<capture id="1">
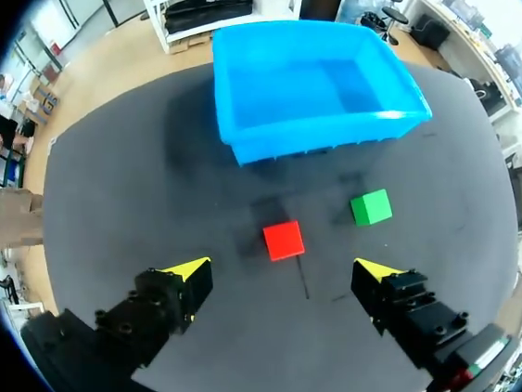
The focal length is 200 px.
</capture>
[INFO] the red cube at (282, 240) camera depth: 6.4 in
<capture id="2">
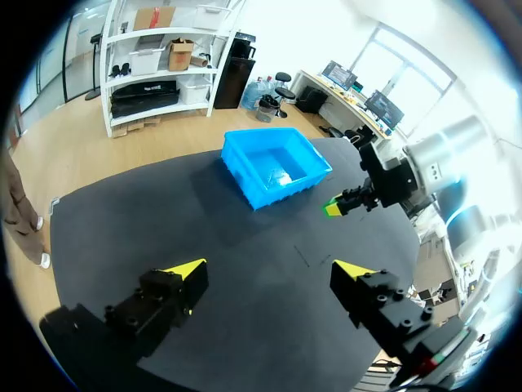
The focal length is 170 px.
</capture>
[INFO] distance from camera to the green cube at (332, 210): 12.5 in
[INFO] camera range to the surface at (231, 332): 7.6 in
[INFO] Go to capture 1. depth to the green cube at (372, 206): 6.5 in
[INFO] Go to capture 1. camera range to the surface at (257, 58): 8.5 in
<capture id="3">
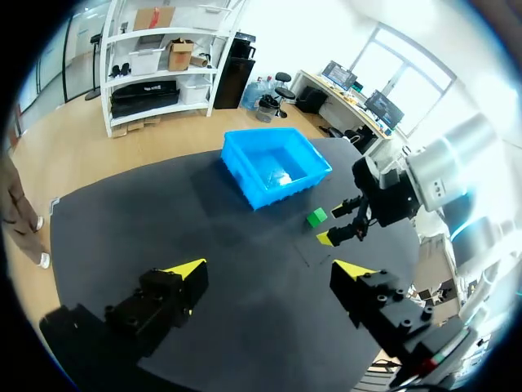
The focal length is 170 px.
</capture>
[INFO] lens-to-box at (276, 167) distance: 17.2 in
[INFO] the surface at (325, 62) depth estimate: 84.0 in
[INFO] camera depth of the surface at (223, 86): 61.4 in
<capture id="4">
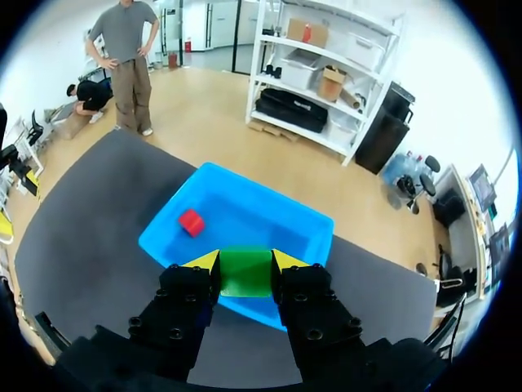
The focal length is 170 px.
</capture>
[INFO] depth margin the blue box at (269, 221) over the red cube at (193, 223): 1.9 in
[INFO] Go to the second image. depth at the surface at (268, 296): 9.8 in
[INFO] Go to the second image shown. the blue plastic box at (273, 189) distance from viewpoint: 11.6 in
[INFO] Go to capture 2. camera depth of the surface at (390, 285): 2.4 in
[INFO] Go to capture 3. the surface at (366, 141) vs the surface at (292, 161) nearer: The surface at (292, 161)
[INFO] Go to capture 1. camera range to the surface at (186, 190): 8.0 in
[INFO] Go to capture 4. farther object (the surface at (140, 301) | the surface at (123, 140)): The surface at (123, 140)
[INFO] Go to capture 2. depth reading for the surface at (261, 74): 72.2 in
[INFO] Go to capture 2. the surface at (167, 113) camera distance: 56.0 in
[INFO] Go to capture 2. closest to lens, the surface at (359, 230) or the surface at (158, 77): The surface at (359, 230)
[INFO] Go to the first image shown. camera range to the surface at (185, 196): 7.9 in
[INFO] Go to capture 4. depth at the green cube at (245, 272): 4.0 in
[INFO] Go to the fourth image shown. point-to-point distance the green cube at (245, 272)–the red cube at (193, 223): 6.7 in
